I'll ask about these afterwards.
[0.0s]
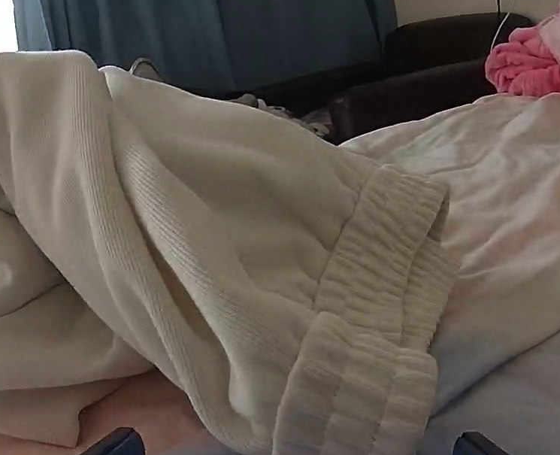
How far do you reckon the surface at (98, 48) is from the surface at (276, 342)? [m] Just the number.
1.454
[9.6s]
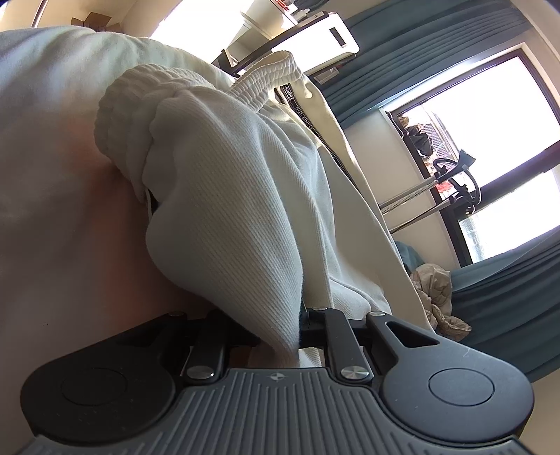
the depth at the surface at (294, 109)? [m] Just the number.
0.328
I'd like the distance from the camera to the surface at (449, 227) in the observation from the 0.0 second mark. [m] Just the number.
0.391
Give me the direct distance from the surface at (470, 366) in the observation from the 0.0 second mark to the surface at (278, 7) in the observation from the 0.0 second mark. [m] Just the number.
1.626
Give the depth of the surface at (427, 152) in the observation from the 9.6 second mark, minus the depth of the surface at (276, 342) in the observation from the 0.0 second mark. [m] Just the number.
1.447
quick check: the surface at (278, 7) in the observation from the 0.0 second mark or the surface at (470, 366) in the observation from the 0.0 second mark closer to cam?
surface at (470, 366) in the observation from the 0.0 second mark
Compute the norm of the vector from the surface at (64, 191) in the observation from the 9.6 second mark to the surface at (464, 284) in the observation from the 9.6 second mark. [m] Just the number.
1.736
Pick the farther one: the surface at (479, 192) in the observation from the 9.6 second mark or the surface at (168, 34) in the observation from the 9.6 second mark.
surface at (479, 192) in the observation from the 9.6 second mark
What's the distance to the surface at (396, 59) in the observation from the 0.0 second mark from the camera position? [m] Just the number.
1.793
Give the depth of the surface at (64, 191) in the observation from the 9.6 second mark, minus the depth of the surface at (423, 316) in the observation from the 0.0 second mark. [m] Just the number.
-0.144
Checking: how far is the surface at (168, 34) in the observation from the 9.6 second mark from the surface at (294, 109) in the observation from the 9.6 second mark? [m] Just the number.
0.774
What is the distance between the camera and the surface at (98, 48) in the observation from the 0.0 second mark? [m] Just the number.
1.417
